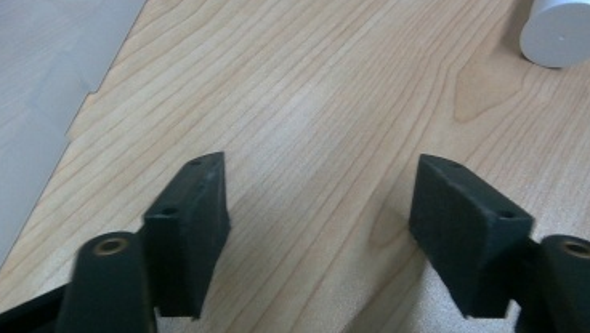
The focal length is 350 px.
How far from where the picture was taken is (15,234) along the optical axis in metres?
0.103

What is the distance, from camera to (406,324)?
93 millimetres

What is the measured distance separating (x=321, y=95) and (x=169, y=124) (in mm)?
57

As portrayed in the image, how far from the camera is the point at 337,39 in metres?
0.147

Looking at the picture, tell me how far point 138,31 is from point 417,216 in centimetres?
13.4

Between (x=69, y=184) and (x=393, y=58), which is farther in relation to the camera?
(x=393, y=58)

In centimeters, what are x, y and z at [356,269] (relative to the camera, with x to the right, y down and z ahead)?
(1.8, 3.0, 10.1)

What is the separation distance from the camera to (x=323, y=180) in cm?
11.4

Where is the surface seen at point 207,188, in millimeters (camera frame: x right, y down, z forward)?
(-20, 5, 78)

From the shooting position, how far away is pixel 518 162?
119 mm

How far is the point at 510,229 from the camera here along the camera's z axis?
2.50 inches

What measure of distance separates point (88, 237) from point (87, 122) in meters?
0.045

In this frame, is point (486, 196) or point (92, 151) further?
point (92, 151)

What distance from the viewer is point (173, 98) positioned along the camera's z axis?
0.130 metres

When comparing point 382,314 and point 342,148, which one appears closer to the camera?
point 382,314

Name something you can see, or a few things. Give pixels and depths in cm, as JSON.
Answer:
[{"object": "bag", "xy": [21, 98], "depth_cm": 12.8}]

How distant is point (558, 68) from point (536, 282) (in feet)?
0.388

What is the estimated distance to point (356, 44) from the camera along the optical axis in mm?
146
